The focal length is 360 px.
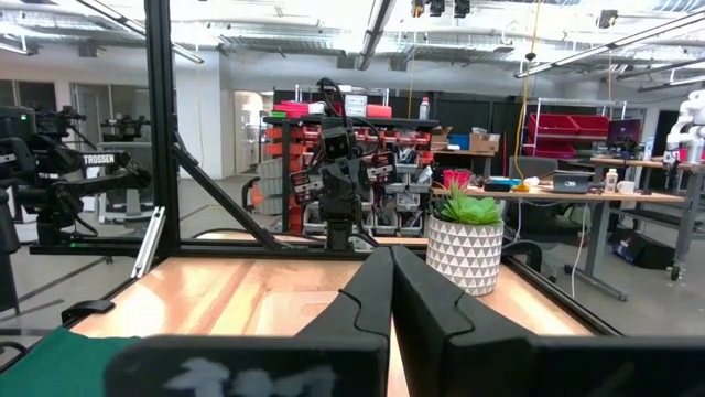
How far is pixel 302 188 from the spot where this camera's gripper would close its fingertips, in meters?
0.507

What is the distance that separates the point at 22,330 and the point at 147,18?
2.087 m

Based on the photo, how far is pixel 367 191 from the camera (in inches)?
23.84

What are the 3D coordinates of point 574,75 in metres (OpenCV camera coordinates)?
(3.010, -1.719, 4.852)

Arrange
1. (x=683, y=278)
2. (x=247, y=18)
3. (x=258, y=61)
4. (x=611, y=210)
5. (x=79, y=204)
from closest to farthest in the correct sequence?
1. (x=79, y=204)
2. (x=683, y=278)
3. (x=611, y=210)
4. (x=247, y=18)
5. (x=258, y=61)

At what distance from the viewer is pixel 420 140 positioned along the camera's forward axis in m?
2.337

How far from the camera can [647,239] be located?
10.811 feet

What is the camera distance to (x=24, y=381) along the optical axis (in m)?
0.352

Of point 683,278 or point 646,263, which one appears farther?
point 646,263

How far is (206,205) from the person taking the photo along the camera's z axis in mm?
3638

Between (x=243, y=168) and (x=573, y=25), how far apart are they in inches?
182.92

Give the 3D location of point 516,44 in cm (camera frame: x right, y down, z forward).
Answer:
(211.9, -205.3, 465.8)

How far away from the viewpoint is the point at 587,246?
316.0 centimetres

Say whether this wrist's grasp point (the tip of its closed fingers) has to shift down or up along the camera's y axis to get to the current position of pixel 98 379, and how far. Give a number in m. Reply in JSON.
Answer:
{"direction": "down", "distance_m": 0.165}

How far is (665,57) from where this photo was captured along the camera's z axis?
4.614 meters

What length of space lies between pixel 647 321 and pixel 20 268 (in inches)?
173.88

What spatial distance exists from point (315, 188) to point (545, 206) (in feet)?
9.480

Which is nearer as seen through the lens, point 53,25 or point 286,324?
point 286,324

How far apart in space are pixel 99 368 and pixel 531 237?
3.139 meters

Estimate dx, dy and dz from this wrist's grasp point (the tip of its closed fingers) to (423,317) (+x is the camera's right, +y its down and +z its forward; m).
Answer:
(0.003, 0.004, -0.040)

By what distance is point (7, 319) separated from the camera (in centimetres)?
197.1

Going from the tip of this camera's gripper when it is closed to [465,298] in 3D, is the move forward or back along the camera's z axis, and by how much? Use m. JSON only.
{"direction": "back", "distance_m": 0.039}

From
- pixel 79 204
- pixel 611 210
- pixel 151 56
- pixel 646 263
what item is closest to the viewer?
pixel 151 56

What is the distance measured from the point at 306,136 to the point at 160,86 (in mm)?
1787

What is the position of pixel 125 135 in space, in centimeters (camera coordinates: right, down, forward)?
(-228.2, -65.7, 352.4)

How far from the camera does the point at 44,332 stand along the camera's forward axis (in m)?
1.855

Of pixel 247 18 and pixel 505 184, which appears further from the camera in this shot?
pixel 247 18
